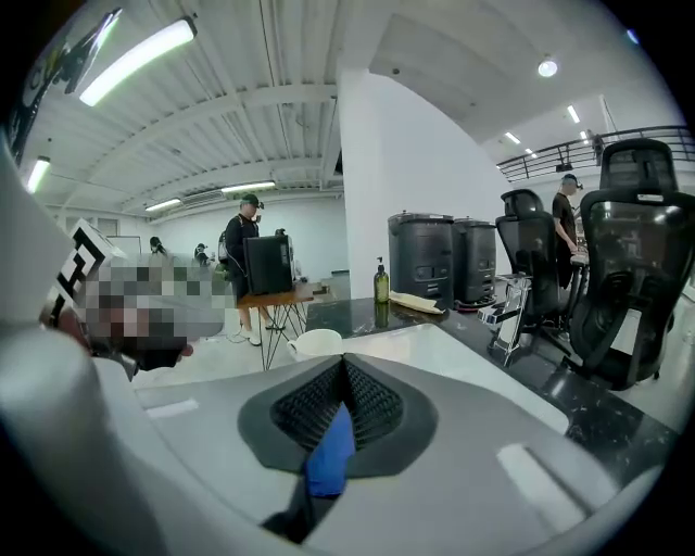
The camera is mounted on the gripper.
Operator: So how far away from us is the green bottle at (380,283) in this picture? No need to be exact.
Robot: The green bottle at (380,283) appears at a camera distance of 621 mm.
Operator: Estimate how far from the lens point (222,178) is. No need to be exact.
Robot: The scene depth at point (222,178) is 2481 mm.
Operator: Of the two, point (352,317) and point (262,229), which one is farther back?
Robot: In terms of distance to the camera, between point (352,317) and point (262,229) the larger belongs to point (262,229).
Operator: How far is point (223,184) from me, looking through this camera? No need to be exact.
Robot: The scene depth at point (223,184) is 2841 mm.
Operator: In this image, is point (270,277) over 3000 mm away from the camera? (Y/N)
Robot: N
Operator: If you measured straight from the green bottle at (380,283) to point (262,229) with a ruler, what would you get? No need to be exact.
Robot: The distance of the green bottle at (380,283) from point (262,229) is about 4368 mm.
